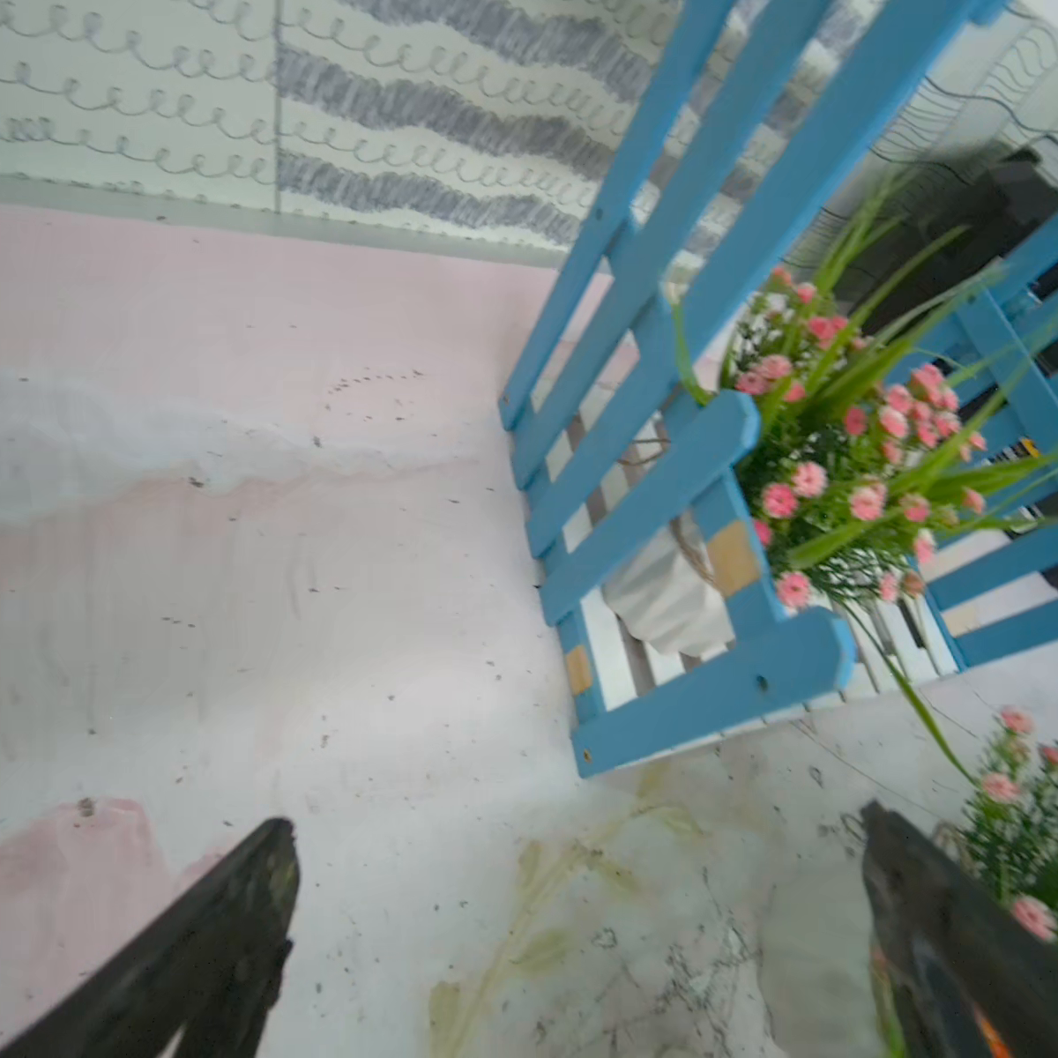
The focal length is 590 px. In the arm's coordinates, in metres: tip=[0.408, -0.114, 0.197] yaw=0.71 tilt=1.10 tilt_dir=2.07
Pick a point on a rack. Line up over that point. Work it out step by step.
Rack: pixel (662, 513)
Where the gripper would land: (408, 906)
Gap right in the picture ~ 0.058 m
Gap up in the picture ~ 0.116 m
Picture right, in the arm's axes = (cos(yaw), sin(yaw)) = (cos(0.71), sin(0.71)) = (0.758, 0.652)
Picture up, in the arm's axes = (-sin(yaw), cos(yaw)) = (-0.652, 0.758)
Move = gap right * picture right + gap up * picture up = 0.058 * (0.758, 0.652) + 0.116 * (-0.652, 0.758) = (-0.032, 0.126) m
New position = tip + move = (0.408, -0.114) + (-0.032, 0.126) = (0.376, 0.012) m
Distance to move = sqrt((-0.032)**2 + 0.126**2) = 0.130 m
Lined up before the move (within 0.02 m)? 0.130 >= 0.02, so no
